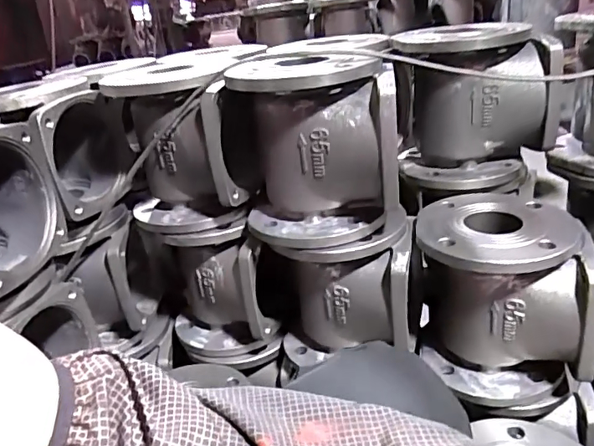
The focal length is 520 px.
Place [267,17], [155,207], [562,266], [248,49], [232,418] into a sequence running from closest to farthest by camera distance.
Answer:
1. [232,418]
2. [562,266]
3. [155,207]
4. [248,49]
5. [267,17]

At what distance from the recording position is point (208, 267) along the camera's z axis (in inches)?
27.57

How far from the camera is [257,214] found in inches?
25.57

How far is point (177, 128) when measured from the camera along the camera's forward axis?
2.014ft

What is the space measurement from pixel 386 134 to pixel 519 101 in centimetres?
22.5

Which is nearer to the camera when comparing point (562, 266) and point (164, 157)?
point (562, 266)

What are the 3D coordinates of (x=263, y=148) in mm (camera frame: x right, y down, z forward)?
(-40, -89, 615)

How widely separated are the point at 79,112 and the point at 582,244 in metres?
0.603

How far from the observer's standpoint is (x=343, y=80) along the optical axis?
51.4 centimetres

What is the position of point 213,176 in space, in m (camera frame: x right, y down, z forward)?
(-0.101, -0.056, 0.627)

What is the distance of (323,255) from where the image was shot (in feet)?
1.930

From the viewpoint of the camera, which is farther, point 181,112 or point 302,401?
point 181,112

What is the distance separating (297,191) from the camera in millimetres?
591

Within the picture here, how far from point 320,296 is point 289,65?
0.281m

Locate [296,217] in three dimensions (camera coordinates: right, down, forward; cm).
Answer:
(0.0, -0.7, 61.9)

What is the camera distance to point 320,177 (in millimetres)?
578

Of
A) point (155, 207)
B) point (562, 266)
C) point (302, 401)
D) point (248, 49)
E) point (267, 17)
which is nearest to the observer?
point (302, 401)

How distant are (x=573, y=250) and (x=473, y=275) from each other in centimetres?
10.5

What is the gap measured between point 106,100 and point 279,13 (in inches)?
28.58

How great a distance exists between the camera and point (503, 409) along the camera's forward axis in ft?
1.988

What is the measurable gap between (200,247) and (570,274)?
446 millimetres

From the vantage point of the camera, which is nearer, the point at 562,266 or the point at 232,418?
the point at 232,418

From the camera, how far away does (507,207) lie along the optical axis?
62.2 cm
